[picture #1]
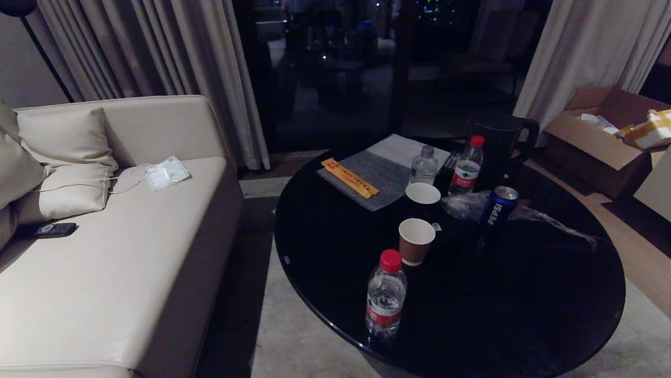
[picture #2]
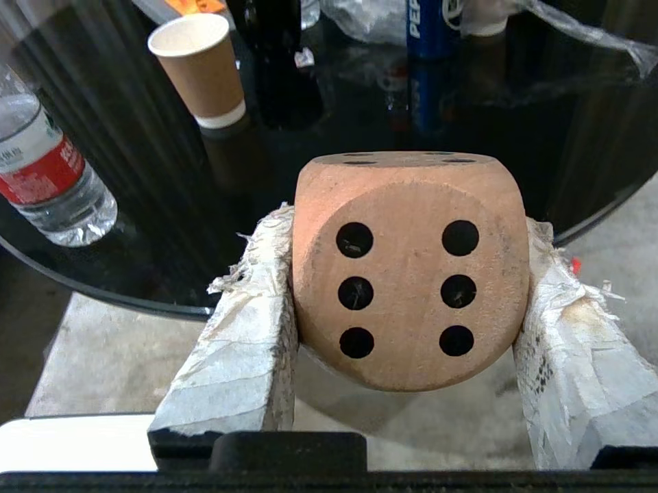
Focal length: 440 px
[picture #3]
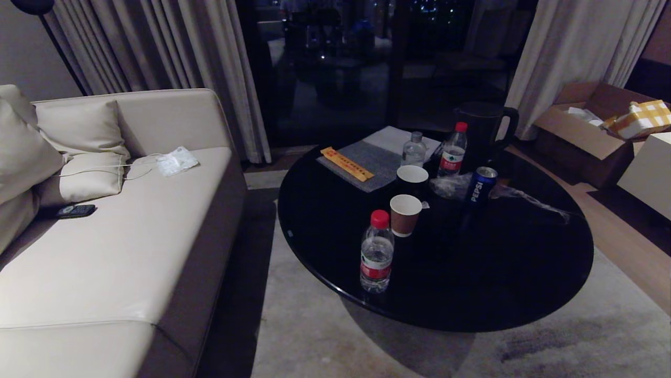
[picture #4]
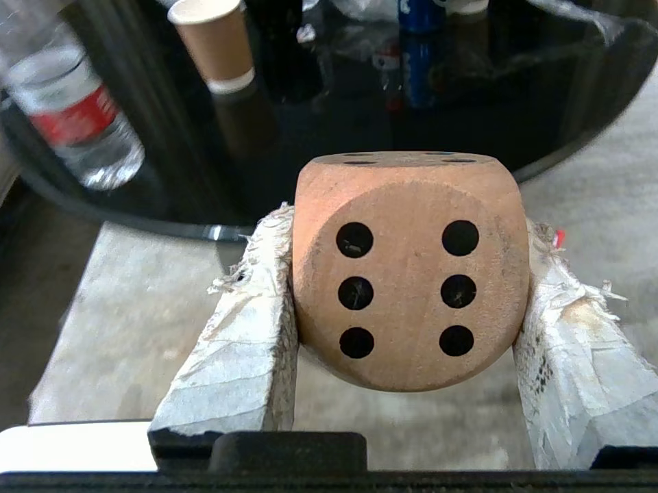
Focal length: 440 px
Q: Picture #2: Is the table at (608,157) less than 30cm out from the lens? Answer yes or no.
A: No.
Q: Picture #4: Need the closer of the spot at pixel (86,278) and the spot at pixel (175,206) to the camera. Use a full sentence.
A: When the spot at pixel (86,278) and the spot at pixel (175,206) are compared by distance to the camera, the closer is the spot at pixel (175,206).
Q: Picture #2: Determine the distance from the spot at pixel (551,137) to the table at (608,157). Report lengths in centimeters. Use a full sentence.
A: Taking depth into account, the spot at pixel (551,137) and the table at (608,157) are 5.5cm apart.
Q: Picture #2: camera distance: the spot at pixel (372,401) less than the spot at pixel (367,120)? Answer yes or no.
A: No.
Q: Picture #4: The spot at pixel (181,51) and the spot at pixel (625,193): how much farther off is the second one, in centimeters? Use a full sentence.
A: The depth offset of the spot at pixel (625,193) relative to the spot at pixel (181,51) is 23.7cm.
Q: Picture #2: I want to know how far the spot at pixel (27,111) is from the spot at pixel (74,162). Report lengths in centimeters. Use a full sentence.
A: As the crow flies, the spot at pixel (27,111) to the spot at pixel (74,162) is 5.3cm.
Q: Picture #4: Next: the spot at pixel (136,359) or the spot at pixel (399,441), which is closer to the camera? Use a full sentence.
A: Of the spot at pixel (136,359) and the spot at pixel (399,441), the one in front from the camera's view is the spot at pixel (399,441).
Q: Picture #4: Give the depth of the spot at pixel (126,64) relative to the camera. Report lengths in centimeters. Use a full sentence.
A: The spot at pixel (126,64) sits 64.9cm from the camera.
